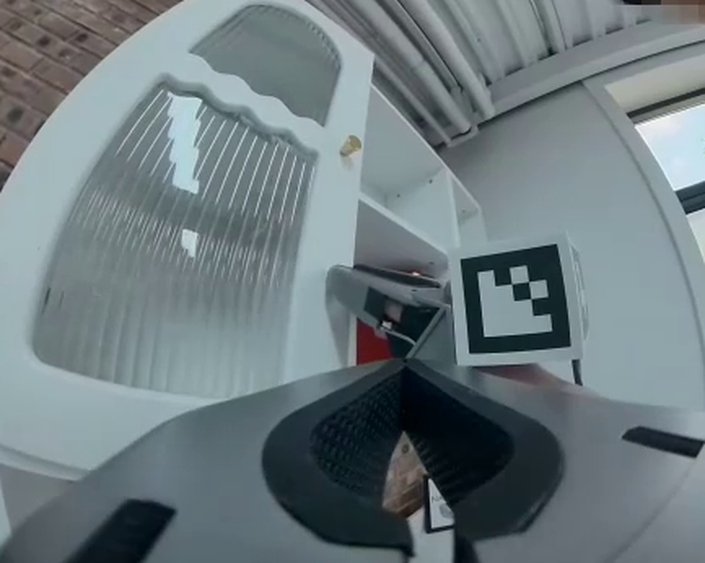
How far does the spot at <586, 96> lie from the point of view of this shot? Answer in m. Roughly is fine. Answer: 0.72m or so.
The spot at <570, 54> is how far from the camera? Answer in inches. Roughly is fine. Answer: I'd say 27in.
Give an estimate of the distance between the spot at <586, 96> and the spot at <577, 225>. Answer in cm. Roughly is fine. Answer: approx 82cm
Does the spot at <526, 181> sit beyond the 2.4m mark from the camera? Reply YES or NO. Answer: NO
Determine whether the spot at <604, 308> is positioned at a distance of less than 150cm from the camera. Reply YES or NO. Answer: YES
